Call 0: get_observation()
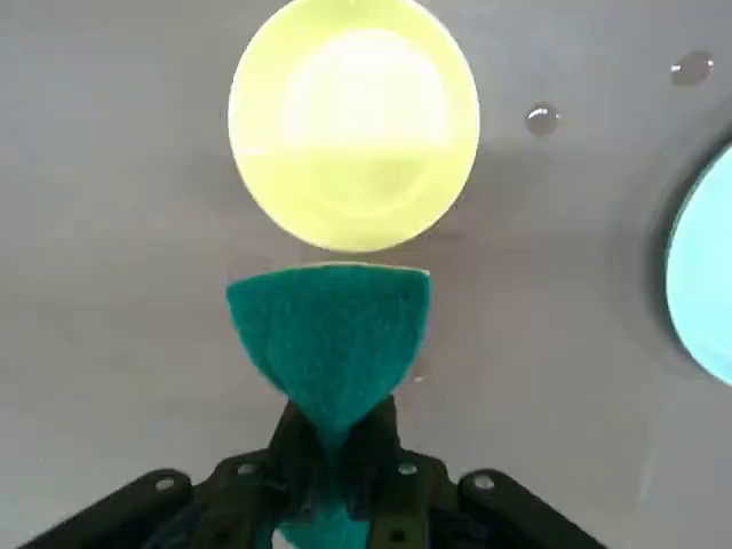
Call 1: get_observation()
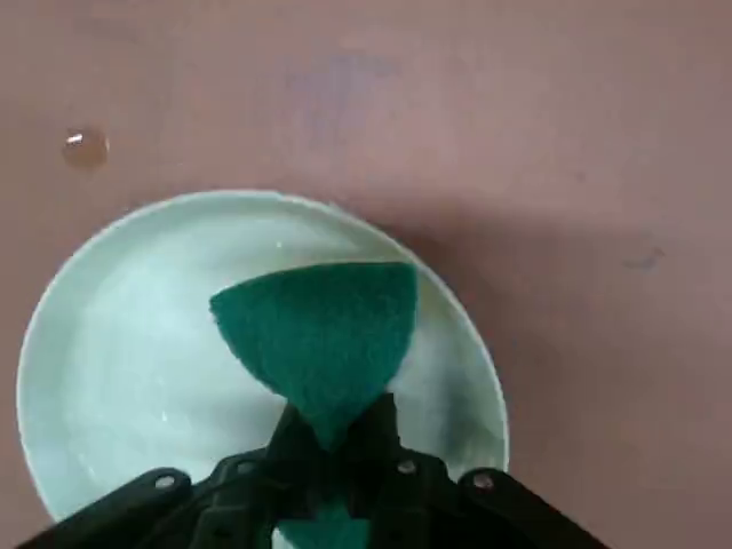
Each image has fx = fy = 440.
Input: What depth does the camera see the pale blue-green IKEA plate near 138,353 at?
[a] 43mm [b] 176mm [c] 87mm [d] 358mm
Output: b
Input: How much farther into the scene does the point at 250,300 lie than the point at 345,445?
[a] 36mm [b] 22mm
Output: b
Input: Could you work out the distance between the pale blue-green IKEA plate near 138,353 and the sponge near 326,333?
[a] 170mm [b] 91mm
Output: b
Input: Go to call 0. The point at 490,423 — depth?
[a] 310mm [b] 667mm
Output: a
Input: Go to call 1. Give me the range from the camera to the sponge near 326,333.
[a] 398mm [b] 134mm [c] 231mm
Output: b
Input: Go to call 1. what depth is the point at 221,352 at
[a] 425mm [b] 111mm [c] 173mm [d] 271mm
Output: c
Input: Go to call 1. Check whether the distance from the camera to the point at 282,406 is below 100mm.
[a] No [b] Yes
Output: a
